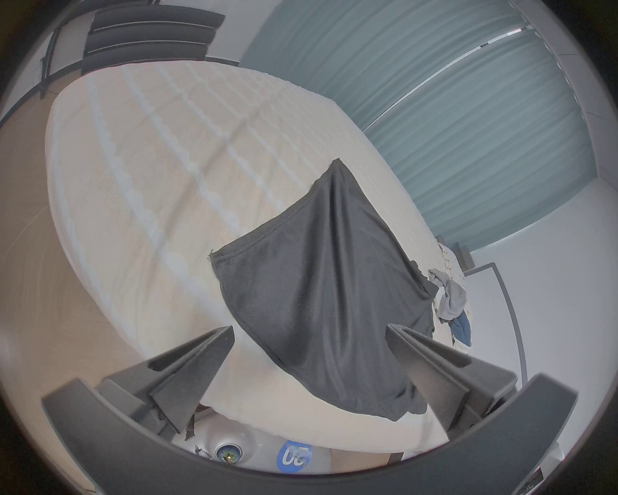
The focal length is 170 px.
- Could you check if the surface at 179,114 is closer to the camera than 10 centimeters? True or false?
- false
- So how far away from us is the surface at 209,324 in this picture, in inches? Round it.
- 5 inches
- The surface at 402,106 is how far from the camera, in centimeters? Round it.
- 99 centimeters
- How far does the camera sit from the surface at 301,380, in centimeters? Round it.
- 15 centimeters
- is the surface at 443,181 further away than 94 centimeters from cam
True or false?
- true
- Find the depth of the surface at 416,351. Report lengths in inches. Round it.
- 2 inches
